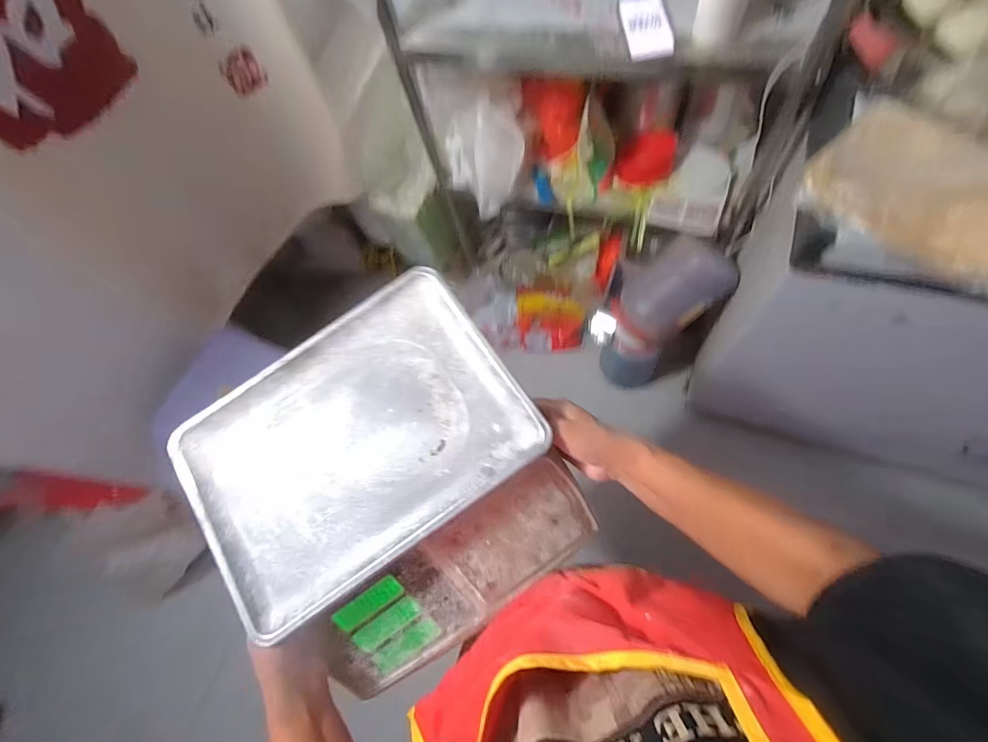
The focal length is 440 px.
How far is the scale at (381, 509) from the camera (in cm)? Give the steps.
Opposite edges: (239, 617), (540, 412)
Real size: about 38.1 cm
Size in pixels = sqrt((540 - 239)^2 + (617 - 412)^2) = 364 px
Distance = focal length * real size / size in pixels = 440 * 38.1 / 364 = 46.1 cm
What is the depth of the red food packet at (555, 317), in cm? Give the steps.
Opposite edges: (515, 320), (586, 320)
Real size: about 23.6 cm
Size in pixels = 586 - 515 = 71 px
Distance = focal length * real size / size in pixels = 440 * 23.6 / 71 = 146.3 cm
